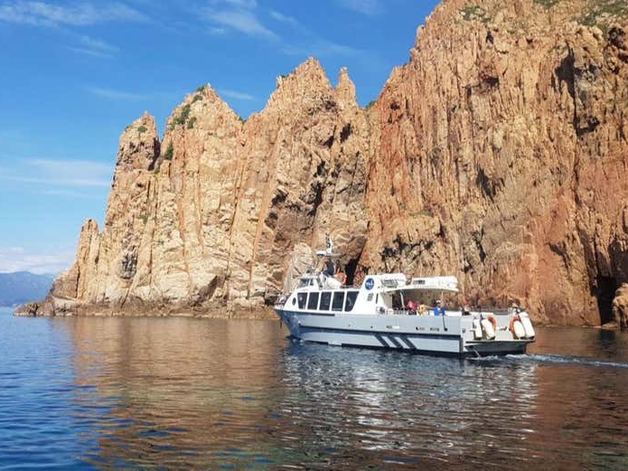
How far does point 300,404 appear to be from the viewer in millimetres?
23432

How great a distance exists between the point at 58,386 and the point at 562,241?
62921 mm

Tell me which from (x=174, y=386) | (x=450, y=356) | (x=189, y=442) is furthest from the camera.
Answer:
(x=450, y=356)

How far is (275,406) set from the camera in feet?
75.4

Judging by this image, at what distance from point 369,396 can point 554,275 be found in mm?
56461

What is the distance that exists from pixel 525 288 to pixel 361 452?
213 ft

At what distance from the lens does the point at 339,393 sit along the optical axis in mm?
26208

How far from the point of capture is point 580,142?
76917 millimetres

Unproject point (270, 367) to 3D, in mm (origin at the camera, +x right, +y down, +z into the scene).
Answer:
(-2398, 7287, 34933)

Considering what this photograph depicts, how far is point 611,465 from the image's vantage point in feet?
50.6

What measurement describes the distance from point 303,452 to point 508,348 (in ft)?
81.8

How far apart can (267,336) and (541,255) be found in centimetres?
3763

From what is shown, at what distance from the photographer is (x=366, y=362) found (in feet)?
123

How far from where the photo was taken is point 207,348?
151 feet

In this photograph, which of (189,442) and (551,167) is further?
(551,167)

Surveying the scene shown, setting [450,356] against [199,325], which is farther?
[199,325]

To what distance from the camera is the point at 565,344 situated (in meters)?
47.6

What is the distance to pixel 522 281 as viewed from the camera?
77366 mm

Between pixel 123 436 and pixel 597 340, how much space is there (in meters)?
43.1

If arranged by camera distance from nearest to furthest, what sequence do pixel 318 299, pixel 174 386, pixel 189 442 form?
pixel 189 442
pixel 174 386
pixel 318 299

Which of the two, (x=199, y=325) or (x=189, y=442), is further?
(x=199, y=325)

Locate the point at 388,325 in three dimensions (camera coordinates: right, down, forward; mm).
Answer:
(5017, 6054, 42494)

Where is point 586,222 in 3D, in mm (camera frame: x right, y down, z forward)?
(31177, -1441, 72900)
